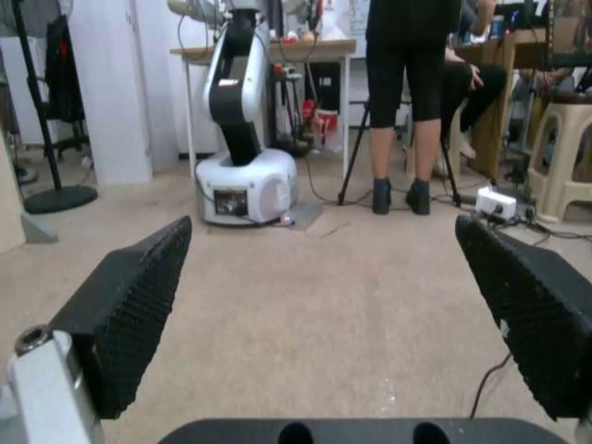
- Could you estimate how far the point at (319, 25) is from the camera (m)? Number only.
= 1.87
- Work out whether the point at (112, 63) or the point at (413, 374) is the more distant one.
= point at (112, 63)
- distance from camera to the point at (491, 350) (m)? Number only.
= 0.75
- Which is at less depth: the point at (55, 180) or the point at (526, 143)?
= point at (55, 180)
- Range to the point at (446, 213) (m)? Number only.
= 1.53
